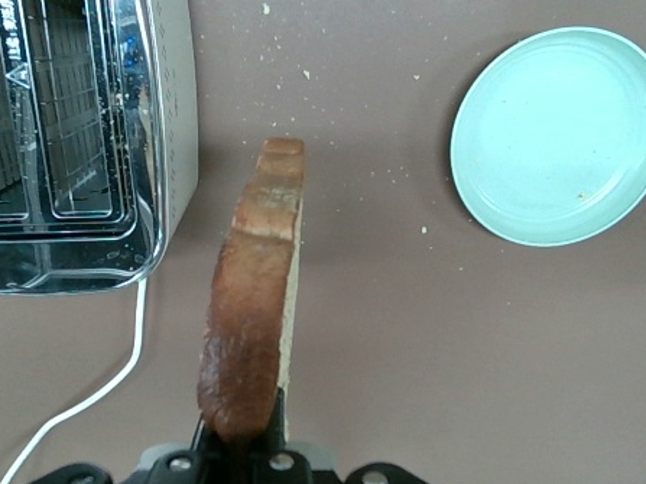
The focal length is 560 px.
In terms of distance to the camera, which is greater: point <580, 181> or point <260, 468>? -> Point <580, 181>.
I want the one farther from the camera, point <174, 471> or point <533, 370>. -> Point <533, 370>.
How far from the camera would you say point <139, 331> is? Use millimetres. -> 559 millimeters.
How far into the scene is point <282, 32>, counting from the camera? Use millimetres. -> 476 millimeters.
What's the straight distance from point <533, 370> over to point <580, 181>? Use millimetres. -> 210 millimeters.
What distance is point <263, 41> from the camera at? Use millimetres. -> 477 millimeters.
Not the pixel distance, the real one: how far is point <139, 331> from point <282, 32>? Use millimetres. -> 322 millimeters.
